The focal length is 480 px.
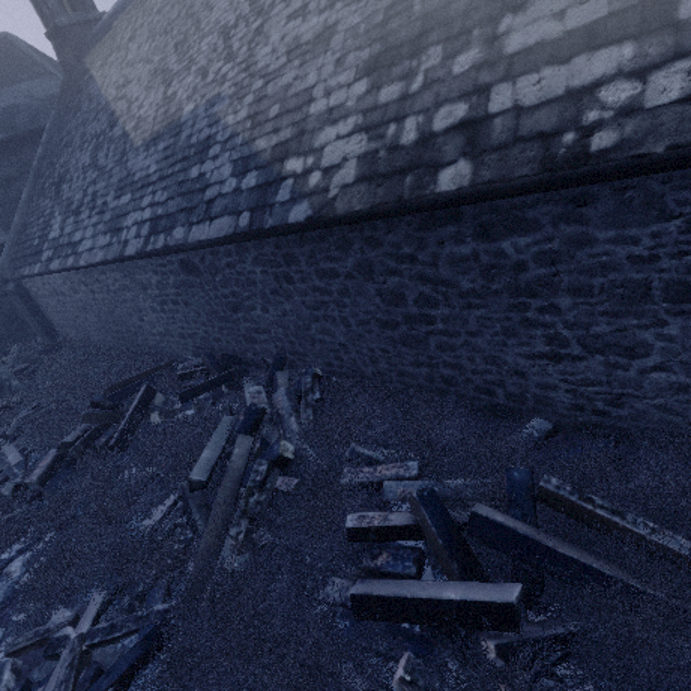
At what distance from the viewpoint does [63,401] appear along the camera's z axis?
11495 mm

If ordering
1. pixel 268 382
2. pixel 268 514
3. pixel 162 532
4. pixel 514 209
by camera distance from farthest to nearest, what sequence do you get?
pixel 268 382
pixel 162 532
pixel 268 514
pixel 514 209

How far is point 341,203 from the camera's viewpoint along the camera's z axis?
5033 mm

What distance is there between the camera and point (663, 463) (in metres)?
4.20

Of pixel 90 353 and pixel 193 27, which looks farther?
pixel 90 353

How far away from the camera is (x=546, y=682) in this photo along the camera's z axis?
10.4ft

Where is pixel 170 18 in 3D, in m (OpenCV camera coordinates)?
(-4.05, -7.55, 10.50)

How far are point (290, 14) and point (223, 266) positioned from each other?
12.6 ft

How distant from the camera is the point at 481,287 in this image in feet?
15.6

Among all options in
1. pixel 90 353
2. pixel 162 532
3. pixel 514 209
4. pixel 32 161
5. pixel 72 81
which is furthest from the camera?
pixel 32 161

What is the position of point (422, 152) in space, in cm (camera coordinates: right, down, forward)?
(72, -182, 443)

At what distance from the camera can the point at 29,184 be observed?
53.8 ft

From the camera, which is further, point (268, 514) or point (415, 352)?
point (415, 352)

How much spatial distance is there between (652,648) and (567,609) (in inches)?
20.9

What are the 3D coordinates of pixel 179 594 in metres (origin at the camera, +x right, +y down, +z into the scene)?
(-1.78, 2.64, 5.26)

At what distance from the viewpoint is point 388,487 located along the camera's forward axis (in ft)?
15.5

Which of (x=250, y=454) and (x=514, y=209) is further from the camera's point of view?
(x=250, y=454)

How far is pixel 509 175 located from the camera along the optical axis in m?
3.74

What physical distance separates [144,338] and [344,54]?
330 inches

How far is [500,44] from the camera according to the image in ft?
13.4

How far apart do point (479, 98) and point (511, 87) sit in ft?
0.93

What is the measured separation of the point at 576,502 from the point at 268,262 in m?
4.66

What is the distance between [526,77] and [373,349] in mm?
3550
